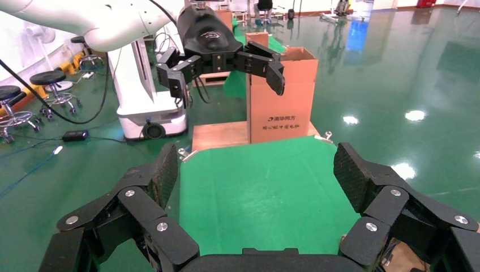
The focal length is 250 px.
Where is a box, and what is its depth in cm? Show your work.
Position in the image: (277, 113)
Endpoints: (247, 95), (313, 95)
Size in the image = 313 - 247 = 66 px
Real size ≈ 41.3 cm
Distance from the camera = focal length · real size / size in the image = 250 · 41.3 / 66 = 156.4 cm
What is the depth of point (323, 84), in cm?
319.8
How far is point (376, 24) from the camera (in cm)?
596.7
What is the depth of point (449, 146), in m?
2.09
